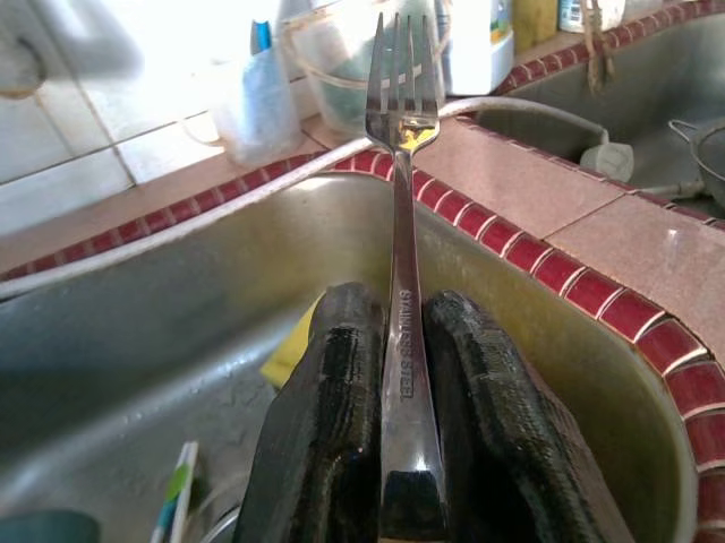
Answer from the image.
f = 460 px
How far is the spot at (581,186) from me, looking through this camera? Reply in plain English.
The spot at (581,186) lies at roughly 0.262m from the camera.

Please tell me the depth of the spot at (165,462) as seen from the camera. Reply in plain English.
The spot at (165,462) is at a depth of 0.340m.

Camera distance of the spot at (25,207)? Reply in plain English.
From where the picture was taken, the spot at (25,207) is about 0.350m away.

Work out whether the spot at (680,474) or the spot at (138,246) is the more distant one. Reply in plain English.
Checking the spot at (680,474) against the spot at (138,246), the farther from the camera turns out to be the spot at (138,246).

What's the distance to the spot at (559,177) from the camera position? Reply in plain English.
The spot at (559,177) sits 0.273m from the camera.

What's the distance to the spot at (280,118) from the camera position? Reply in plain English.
From the viewpoint of this photo, the spot at (280,118) is 0.346m away.

